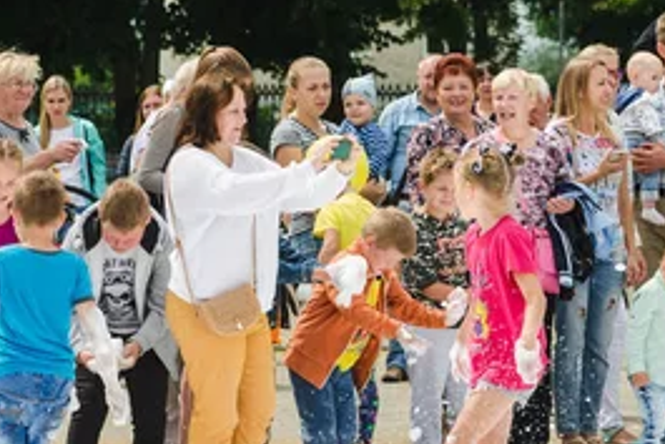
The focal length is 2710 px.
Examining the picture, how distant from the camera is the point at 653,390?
13230mm

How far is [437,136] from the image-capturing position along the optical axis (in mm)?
14449

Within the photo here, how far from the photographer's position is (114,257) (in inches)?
471

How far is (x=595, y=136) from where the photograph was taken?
47.4 feet

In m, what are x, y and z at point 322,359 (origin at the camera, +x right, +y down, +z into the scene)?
(-0.04, 0.62, 12.11)

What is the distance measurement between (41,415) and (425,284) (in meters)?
3.02

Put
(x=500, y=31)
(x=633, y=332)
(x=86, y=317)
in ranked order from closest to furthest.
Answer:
(x=86, y=317) → (x=633, y=332) → (x=500, y=31)

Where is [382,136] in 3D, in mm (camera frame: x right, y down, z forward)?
(293, -500, 15952)

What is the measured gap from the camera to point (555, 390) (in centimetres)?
1437

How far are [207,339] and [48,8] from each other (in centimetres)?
3612

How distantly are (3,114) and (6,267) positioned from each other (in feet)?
8.59

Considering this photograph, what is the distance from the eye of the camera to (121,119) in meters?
49.3

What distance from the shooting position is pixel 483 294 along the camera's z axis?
35.9 feet

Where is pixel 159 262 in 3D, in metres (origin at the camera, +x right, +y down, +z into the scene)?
(-0.77, 0.18, 12.01)

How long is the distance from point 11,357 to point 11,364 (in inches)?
1.2

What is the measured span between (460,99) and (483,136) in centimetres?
65

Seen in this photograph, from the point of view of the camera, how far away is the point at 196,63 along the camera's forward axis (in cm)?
1220

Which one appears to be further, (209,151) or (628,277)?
(628,277)

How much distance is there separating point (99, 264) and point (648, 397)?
2.92m

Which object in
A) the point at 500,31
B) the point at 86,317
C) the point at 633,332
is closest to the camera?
the point at 86,317

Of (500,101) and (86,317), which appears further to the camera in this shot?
(500,101)

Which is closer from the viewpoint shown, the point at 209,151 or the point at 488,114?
the point at 209,151

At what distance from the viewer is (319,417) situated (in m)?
12.4
